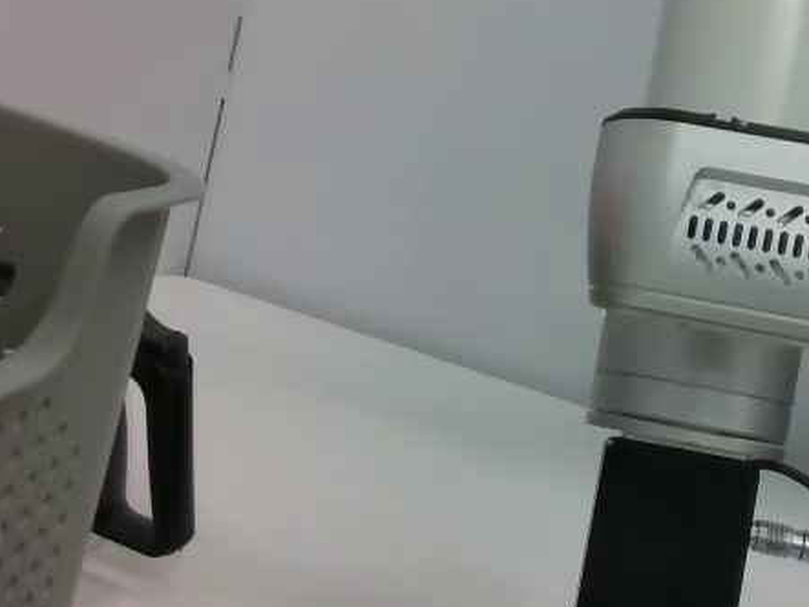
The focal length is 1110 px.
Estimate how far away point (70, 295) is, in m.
0.264
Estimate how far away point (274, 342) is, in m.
0.803
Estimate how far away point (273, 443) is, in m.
0.637
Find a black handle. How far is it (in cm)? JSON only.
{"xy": [161, 372], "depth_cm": 42.9}
